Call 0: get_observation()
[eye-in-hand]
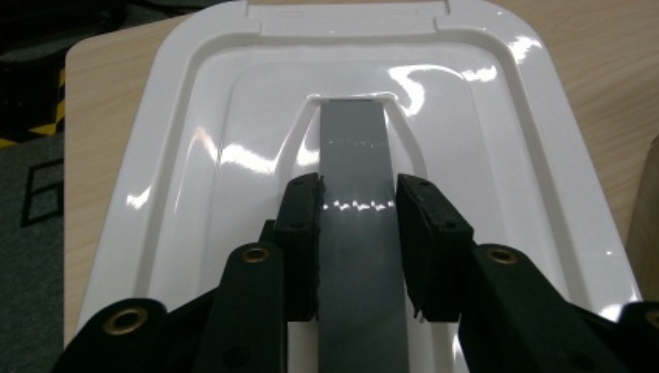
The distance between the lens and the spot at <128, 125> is 278 mm.
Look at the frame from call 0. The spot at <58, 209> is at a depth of 913 mm.
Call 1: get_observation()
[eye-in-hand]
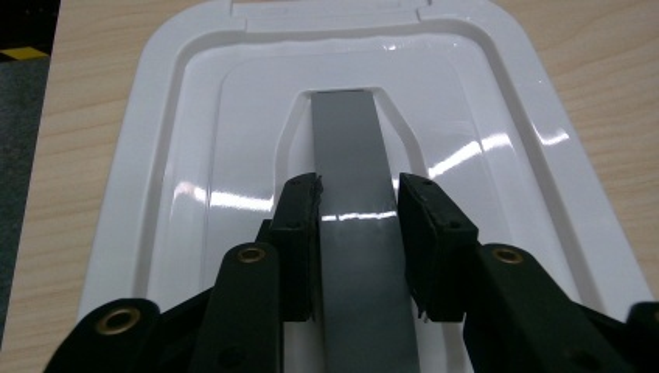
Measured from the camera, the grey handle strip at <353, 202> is 92 mm away.
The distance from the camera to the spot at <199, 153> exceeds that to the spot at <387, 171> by 29 mm.
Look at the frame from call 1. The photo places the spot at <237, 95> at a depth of 138 mm.
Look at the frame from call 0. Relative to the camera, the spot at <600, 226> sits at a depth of 98 mm.
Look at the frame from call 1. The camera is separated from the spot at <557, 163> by 121 mm.
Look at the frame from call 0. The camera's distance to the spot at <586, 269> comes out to 93 mm.
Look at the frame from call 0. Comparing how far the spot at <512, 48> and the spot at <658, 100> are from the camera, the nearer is the spot at <512, 48>.
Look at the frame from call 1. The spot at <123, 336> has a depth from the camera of 50 mm.
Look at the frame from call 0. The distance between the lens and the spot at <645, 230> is 229 mm.
